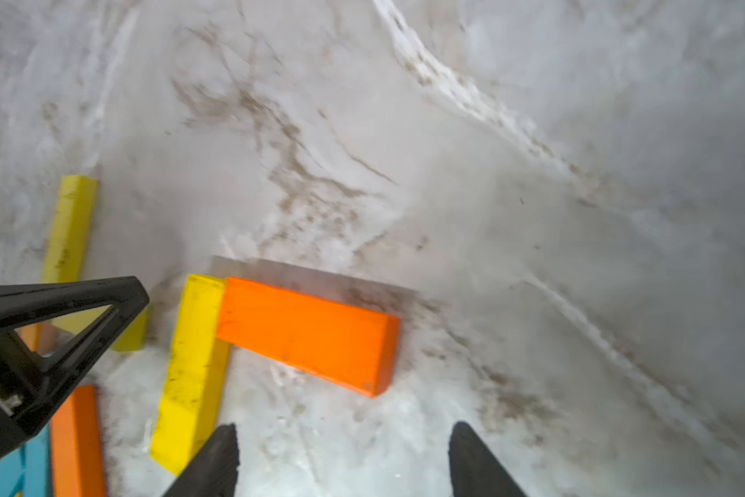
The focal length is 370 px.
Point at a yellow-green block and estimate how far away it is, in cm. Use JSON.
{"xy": [71, 224], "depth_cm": 27.9}
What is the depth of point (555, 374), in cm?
12.1
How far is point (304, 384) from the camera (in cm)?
16.8
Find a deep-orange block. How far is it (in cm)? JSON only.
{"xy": [337, 340], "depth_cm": 14.7}
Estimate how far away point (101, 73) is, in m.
0.328
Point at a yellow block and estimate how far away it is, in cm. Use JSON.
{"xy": [188, 413], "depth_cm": 18.1}
